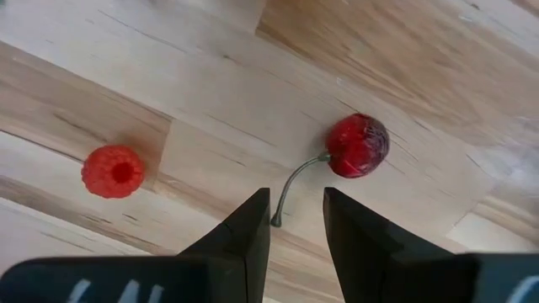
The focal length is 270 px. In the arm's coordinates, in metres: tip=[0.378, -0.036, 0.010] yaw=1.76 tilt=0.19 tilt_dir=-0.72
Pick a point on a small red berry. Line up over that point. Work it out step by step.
Small red berry: pixel (113, 168)
Going straight down, the gripper lands at: (304, 176)
Error right in the picture ≈ -0.077 m
Error up in the picture ≈ 0.010 m
Picture right, in the arm's axes = (cos(yaw), sin(yaw)) = (cos(1.76), sin(1.76)) = (-0.188, 0.982)
Picture up, in the arm's axes = (-sin(yaw), cos(yaw)) = (-0.982, -0.188)
Move = error right × picture right + error up × picture up = -0.077 × (-0.188, 0.982) + 0.010 × (-0.982, -0.188) = (0.005, -0.077) m
New position = tip + move = (0.378, -0.036) + (0.005, -0.077) = (0.383, -0.113) m
Length of the move = √(0.005² + (-0.077)²) = 0.077 m
Lined up to begin with (within 0.02 m)? 0.077 ≥ 0.02, so no
